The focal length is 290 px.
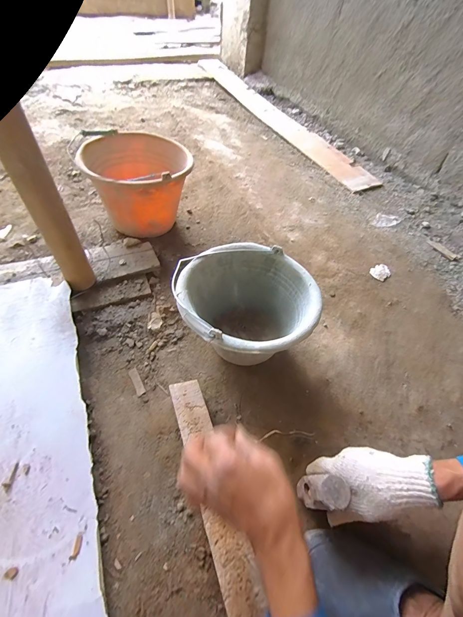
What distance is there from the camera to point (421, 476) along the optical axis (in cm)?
36.0

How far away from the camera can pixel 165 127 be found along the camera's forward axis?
1310mm

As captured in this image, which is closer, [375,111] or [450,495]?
[450,495]

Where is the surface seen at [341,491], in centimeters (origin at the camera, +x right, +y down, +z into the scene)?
(14.3, 23.7, 37.4)

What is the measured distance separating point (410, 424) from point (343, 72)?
4.915 ft

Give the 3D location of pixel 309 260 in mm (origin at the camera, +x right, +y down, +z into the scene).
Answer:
(214, -131, 794)

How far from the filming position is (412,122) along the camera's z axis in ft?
3.562

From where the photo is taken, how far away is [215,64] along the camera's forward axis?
6.233ft

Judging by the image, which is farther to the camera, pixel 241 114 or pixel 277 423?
pixel 241 114

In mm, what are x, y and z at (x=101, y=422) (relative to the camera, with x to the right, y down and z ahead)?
(-238, 210, 527)

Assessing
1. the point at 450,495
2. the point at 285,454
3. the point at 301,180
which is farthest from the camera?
the point at 301,180

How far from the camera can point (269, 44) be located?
1634mm

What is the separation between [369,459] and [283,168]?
1.069m

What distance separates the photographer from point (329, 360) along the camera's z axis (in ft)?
1.993

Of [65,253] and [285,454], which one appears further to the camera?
[65,253]

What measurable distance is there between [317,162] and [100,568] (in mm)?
1386

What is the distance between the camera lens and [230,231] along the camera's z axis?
88.1 cm

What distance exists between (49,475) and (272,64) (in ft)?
6.993

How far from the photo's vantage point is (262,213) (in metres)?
0.939

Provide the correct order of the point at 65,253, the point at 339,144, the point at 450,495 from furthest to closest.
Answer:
the point at 339,144 > the point at 65,253 > the point at 450,495

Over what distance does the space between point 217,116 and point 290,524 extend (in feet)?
5.430

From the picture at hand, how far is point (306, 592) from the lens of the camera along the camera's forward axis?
0.255 metres

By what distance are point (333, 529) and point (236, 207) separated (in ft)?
2.784
